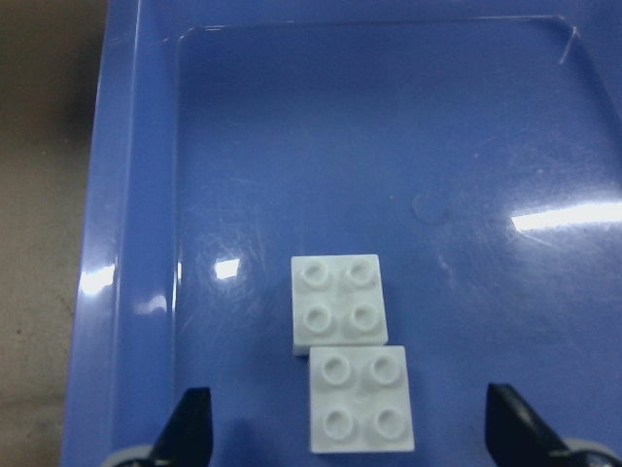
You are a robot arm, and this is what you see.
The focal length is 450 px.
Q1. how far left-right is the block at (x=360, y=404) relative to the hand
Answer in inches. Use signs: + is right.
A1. 0.1

